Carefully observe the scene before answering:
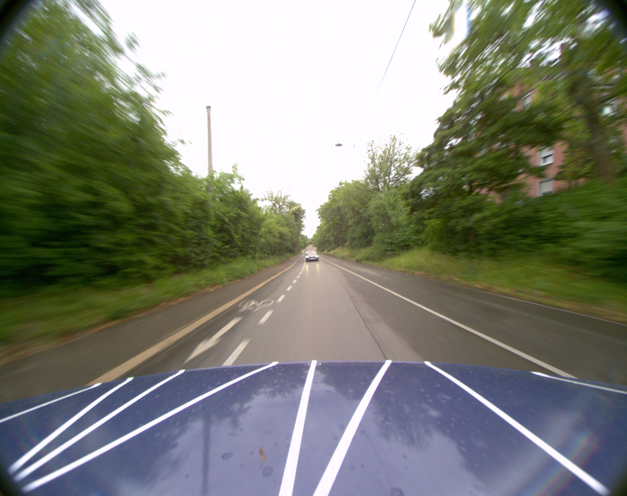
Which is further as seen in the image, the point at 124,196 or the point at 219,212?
the point at 219,212

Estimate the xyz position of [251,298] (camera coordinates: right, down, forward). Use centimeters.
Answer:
(-227, 172, 795)

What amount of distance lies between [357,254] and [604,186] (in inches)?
961

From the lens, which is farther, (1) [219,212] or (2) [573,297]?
(1) [219,212]

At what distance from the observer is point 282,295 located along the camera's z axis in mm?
8389

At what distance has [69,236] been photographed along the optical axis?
4.48 metres

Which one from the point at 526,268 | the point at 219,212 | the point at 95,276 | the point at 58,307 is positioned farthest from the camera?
the point at 219,212

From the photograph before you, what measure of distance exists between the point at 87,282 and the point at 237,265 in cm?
743

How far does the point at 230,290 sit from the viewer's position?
29.3 ft

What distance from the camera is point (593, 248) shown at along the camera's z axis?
5.51 meters

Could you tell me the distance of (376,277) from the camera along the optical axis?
13312 millimetres

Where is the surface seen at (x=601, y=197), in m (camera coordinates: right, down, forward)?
(8.46, -1.55, 6.49)

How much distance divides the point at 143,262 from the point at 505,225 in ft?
43.6

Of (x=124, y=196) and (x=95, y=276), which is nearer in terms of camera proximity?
(x=95, y=276)

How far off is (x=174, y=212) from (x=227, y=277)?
4626mm

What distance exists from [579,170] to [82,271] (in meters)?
27.1

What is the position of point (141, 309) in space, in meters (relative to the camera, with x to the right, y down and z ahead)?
(-4.38, 1.51, 5.59)

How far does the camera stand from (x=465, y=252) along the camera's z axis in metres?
11.3

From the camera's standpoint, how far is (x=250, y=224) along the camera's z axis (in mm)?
15215

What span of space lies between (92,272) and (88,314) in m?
1.07

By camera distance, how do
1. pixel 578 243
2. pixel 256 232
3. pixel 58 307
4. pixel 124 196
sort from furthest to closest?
pixel 256 232
pixel 578 243
pixel 124 196
pixel 58 307

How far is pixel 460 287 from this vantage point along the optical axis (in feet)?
30.3

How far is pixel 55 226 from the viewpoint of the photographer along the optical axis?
168 inches
